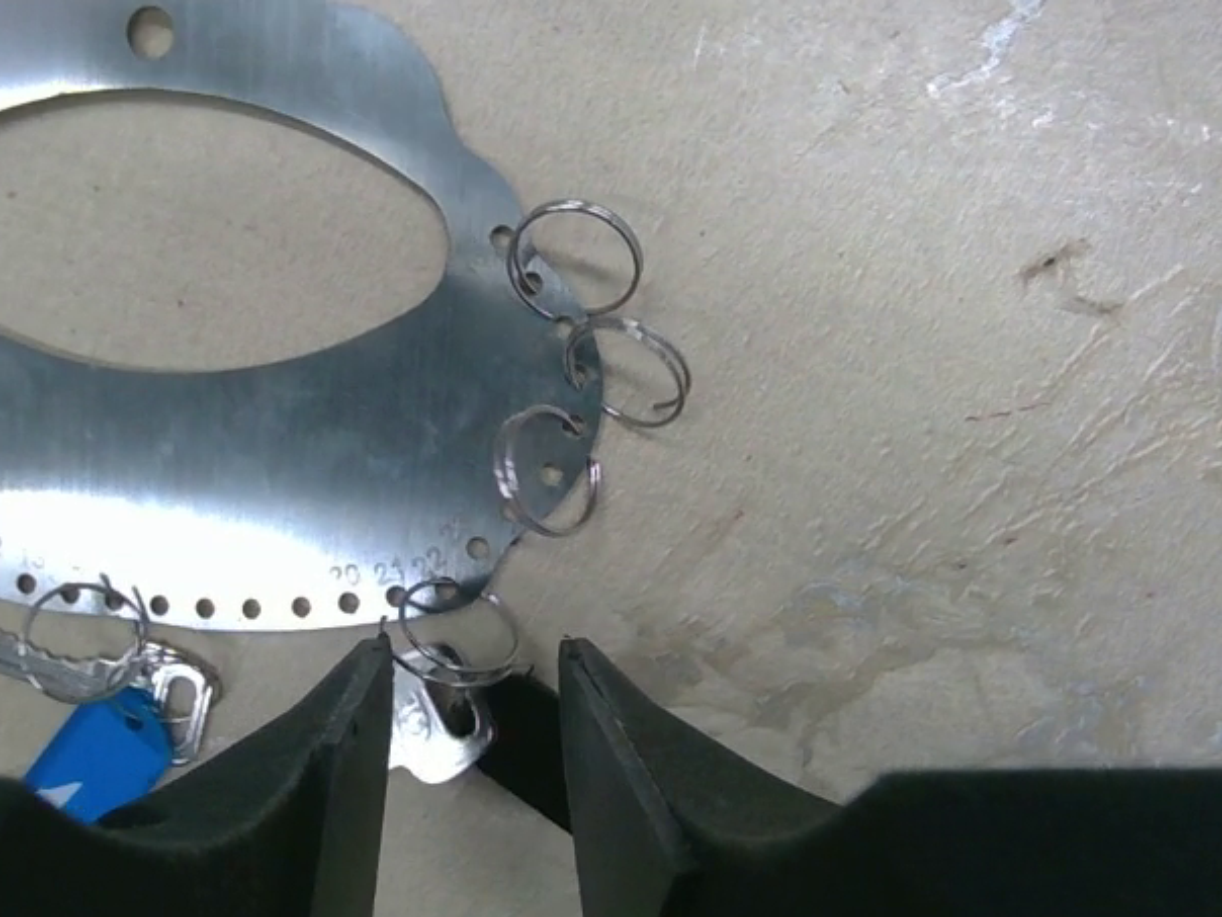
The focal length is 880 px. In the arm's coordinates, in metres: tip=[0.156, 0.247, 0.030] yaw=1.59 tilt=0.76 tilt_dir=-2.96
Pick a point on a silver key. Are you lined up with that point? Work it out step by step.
Silver key: at (442, 735)
Going straight down, the gripper lands at: (493, 627)
Offset right in the picture ≈ -0.009 m
Offset up in the picture ≈ -0.022 m
Picture right, in the arm's axes = (cos(yaw), sin(yaw)) = (cos(1.59), sin(1.59)) = (-0.019, 1.000)
Picture up, in the arm's axes = (-sin(yaw), cos(yaw)) = (-1.000, -0.019)
Move = offset right · picture right + offset up · picture up = -0.009 · (-0.019, 1.000) + (-0.022) · (-1.000, -0.019) = (0.022, -0.009) m
Target = tip + move = (0.156, 0.247) + (0.022, -0.009) = (0.178, 0.238) m
Distance to move = √(0.022² + (-0.009)²) = 0.024 m
Lined up (within 0.02 m)? 0.024 ≥ 0.02, so no
